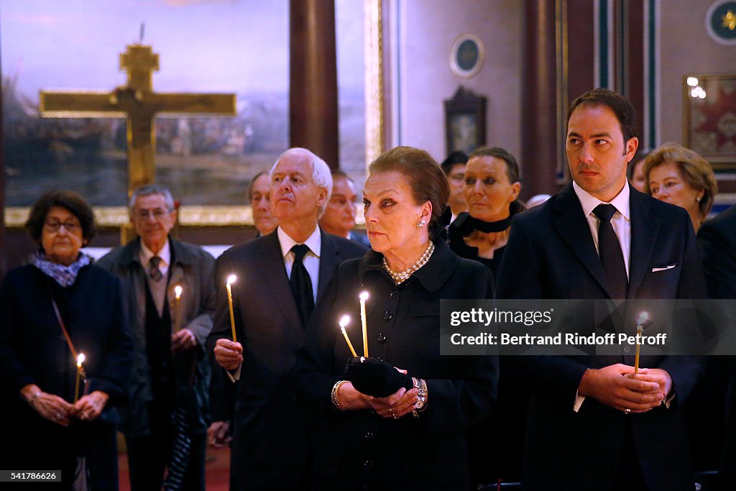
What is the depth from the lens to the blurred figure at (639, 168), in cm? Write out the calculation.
Edge pixels: (645, 150), (641, 192)
Physical size parallel to the image plane ≈ 26.4 cm
Apparent size = √((645 − 641)² + (192 − 150)²) = 42 px
Focal length ≈ 880 px
Distance = focal length × physical size ÷ apparent size = 880 × 26.4 ÷ 42 = 553.1 cm
